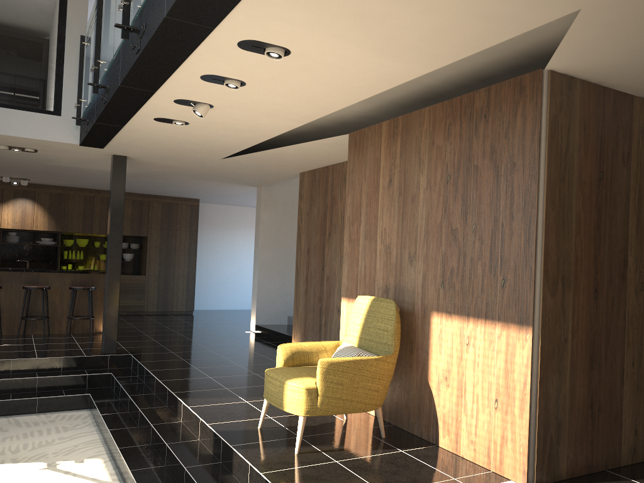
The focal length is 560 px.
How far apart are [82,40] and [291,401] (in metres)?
4.79

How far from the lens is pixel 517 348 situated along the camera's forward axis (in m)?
3.67

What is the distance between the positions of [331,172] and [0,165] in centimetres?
553

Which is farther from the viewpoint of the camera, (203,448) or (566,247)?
(203,448)

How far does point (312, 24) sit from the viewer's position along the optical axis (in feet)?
10.1

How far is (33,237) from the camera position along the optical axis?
1214cm

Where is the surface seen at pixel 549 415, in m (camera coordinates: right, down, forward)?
(1.49, 1.08, 3.64)

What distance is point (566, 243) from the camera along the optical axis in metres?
3.71

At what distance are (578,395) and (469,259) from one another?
1169mm

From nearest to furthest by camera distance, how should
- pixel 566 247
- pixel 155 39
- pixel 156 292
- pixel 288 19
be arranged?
pixel 288 19, pixel 155 39, pixel 566 247, pixel 156 292

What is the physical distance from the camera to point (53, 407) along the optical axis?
6.58 metres

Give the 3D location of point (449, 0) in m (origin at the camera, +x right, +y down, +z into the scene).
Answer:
(0.63, -1.22, 2.75)

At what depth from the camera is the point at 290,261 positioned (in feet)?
34.3

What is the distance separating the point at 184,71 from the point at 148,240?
29.9 ft

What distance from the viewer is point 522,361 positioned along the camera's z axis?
11.9ft

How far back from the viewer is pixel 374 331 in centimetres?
456

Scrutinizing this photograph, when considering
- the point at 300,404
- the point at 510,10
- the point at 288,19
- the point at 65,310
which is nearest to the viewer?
the point at 510,10

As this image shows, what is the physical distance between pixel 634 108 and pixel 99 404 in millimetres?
5991

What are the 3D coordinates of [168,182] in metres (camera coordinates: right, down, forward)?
(-2.81, -1.23, 10.24)

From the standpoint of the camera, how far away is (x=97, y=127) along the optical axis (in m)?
5.89

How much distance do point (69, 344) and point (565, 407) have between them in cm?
685

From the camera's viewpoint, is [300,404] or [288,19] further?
[300,404]

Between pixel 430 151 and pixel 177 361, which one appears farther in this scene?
pixel 177 361
